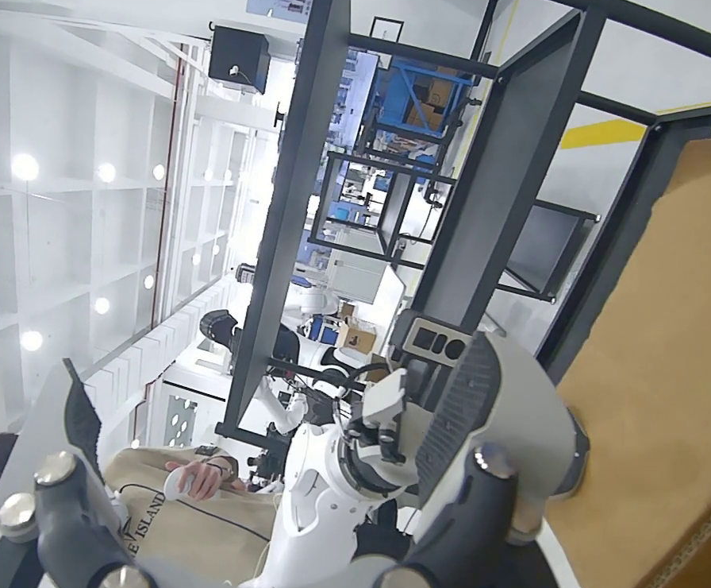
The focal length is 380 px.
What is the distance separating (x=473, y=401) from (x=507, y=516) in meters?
0.026

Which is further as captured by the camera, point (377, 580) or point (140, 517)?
point (140, 517)

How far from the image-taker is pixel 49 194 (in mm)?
3427

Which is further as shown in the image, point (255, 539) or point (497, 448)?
point (255, 539)

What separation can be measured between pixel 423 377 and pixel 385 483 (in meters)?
0.091

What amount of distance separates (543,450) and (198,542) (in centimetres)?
84.0

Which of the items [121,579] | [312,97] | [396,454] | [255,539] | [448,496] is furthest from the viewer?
[255,539]

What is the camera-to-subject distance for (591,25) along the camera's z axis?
0.481 metres

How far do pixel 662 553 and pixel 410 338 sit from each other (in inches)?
7.44

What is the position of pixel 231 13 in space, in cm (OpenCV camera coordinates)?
(-97.7, -223.2, 297.7)

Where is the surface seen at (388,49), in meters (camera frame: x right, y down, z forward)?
(0.062, -0.466, 0.774)

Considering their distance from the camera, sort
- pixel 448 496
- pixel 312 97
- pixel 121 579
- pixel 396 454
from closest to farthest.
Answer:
pixel 121 579 → pixel 448 496 → pixel 396 454 → pixel 312 97

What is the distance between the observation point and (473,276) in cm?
62.3

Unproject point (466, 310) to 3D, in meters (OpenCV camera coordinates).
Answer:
(0.161, 0.032, 0.611)

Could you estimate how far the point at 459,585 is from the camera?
6.1cm

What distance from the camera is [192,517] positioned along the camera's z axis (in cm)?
73.0

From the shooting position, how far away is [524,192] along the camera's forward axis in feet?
1.778

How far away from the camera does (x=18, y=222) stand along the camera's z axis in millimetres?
3172

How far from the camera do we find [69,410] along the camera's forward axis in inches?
3.09

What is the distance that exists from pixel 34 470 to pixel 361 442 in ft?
0.793

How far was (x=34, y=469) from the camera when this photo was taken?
0.066 metres

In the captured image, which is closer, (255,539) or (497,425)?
(497,425)

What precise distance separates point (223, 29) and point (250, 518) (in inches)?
141.73
